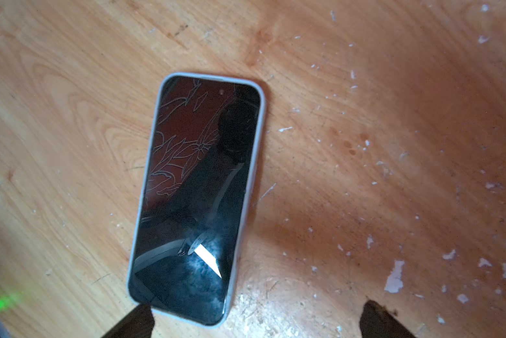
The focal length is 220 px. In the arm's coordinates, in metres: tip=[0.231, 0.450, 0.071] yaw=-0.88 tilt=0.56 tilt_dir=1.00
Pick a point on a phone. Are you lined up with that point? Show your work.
Phone: at (209, 112)
Where the gripper would land: (269, 274)
Gap right in the picture ≈ -0.037 m
Gap up in the picture ≈ 0.099 m
Picture right, in the arm's axes = (cos(yaw), sin(yaw)) = (cos(-0.88), sin(-0.88)) = (0.637, -0.771)
Picture up, in the arm's axes = (-sin(yaw), cos(yaw)) = (0.771, 0.637)
Move = gap right · picture right + gap up · picture up = -0.037 · (0.637, -0.771) + 0.099 · (0.771, 0.637) = (0.053, 0.092) m
Goal = tip + move = (0.231, 0.450) + (0.053, 0.092) = (0.284, 0.542) m
Distance to move = √(0.053² + 0.092²) = 0.106 m
Lined up (within 0.02 m)? 0.106 ≥ 0.02, so no
